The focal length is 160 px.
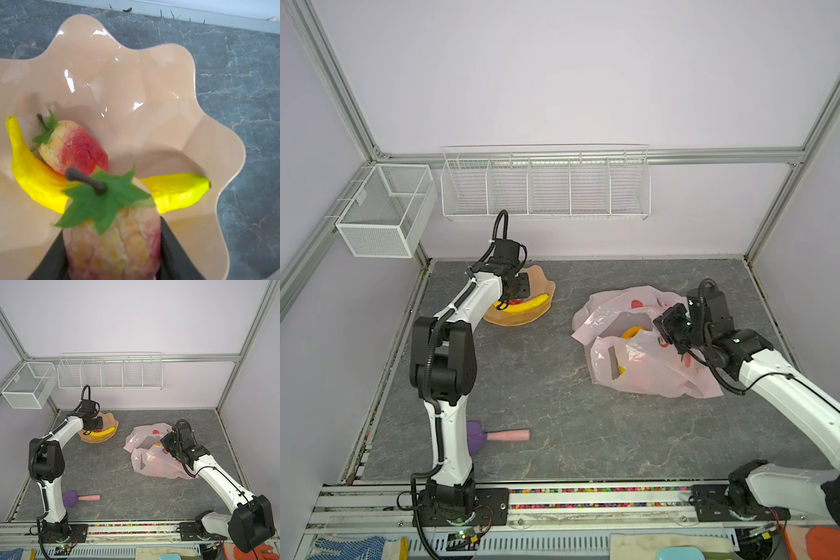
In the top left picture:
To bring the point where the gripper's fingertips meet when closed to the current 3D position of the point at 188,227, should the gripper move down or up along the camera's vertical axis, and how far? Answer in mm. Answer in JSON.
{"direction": "down", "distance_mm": 30}

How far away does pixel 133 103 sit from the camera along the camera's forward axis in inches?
7.10

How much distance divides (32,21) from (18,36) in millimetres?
26

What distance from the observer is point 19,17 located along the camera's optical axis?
181 millimetres

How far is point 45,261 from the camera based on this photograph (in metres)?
0.057

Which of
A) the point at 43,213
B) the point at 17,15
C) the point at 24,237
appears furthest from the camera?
the point at 17,15

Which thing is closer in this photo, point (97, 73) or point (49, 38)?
point (97, 73)

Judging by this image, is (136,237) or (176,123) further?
(176,123)

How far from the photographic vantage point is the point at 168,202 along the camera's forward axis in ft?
0.511

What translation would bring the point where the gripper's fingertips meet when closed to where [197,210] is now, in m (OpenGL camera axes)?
(0.072, -0.014, -0.074)

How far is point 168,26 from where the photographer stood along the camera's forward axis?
231 millimetres

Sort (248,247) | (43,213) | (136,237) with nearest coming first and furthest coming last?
(136,237) < (43,213) < (248,247)

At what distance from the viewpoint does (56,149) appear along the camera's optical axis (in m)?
0.133

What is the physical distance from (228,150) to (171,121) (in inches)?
2.21

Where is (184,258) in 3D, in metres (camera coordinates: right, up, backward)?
(0.017, -0.045, -0.068)

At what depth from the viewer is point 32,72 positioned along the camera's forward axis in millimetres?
132

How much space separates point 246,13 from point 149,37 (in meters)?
0.171

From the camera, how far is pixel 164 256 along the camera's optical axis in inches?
2.98

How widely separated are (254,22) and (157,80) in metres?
0.230

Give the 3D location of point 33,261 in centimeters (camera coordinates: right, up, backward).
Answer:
(-9.7, -10.3, -12.9)

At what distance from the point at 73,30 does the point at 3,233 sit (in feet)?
0.612

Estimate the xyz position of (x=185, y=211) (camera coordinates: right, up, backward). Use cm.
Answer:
(4.3, -6.7, -17.0)

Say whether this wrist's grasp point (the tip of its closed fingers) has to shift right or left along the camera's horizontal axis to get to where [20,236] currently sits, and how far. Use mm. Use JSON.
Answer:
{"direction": "left", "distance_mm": 96}

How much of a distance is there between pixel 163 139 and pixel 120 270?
13.6 cm

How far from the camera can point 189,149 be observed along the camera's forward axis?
0.586 ft

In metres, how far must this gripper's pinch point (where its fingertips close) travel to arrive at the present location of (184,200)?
0.087

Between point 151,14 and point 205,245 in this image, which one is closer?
point 205,245
